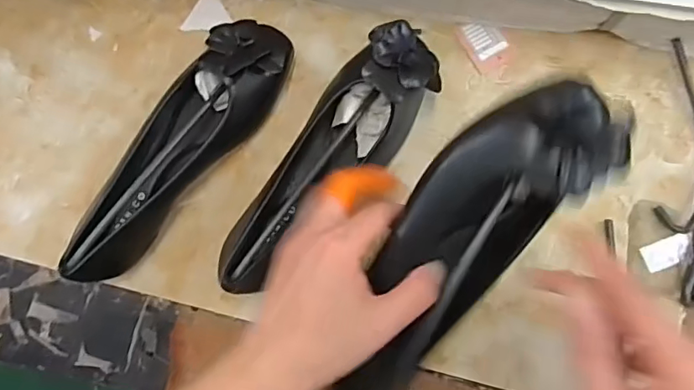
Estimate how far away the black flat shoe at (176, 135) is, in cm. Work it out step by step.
Opposite edges: (272, 27), (87, 283)
True size across the line of sight ≈ 25.0 cm
Apparent size = √((272 − 87)² + (283 − 27)²) = 316 px
Focal length ≈ 520 px
Distance from the camera = focal length × true size ÷ apparent size = 520 × 25.0 ÷ 316 = 41.1 cm
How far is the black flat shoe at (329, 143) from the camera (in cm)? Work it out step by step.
Opposite edges: (419, 30), (237, 295)
True size across the line of sight ≈ 25.2 cm
Apparent size = √((419 − 237)² + (295 − 30)²) = 321 px
Distance from the camera = focal length × true size ÷ apparent size = 520 × 25.2 ÷ 321 = 40.8 cm
